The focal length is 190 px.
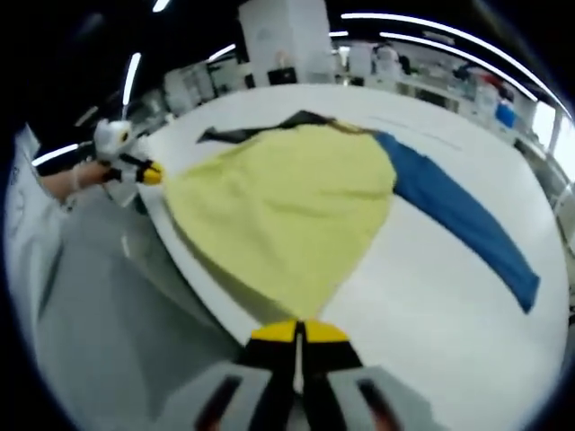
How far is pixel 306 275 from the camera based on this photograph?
6.91 inches

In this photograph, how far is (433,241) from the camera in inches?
7.06

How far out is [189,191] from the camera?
11.76 inches

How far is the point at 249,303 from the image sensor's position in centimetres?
16.7

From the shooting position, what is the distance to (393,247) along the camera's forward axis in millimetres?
184

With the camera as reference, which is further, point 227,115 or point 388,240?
point 227,115

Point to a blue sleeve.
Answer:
(467, 225)

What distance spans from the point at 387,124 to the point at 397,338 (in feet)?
1.63

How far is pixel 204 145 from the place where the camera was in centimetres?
45.8

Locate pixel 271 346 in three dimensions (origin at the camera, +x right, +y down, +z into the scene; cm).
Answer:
(-1.1, 5.4, 7.7)

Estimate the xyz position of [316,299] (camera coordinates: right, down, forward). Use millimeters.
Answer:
(18, 60, 159)

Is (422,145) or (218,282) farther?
(422,145)

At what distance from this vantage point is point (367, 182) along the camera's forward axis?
0.809 feet

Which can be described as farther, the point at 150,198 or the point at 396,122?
the point at 396,122

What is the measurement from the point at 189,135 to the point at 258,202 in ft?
2.05

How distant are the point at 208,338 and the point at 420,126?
662mm

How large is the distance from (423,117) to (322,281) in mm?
684

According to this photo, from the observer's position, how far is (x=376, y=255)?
0.594 ft
